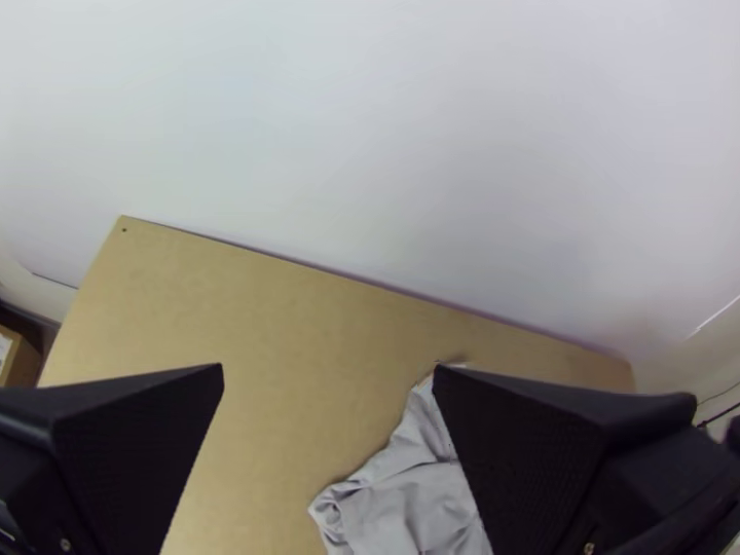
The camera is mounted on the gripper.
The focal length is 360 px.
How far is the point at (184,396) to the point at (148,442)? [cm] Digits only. 1.8
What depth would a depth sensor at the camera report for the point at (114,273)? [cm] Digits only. 40.4
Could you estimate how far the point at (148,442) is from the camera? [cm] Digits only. 5.7
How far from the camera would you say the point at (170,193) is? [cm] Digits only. 43.1
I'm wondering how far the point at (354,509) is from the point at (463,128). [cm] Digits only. 45.5
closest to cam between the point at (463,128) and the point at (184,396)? point at (184,396)
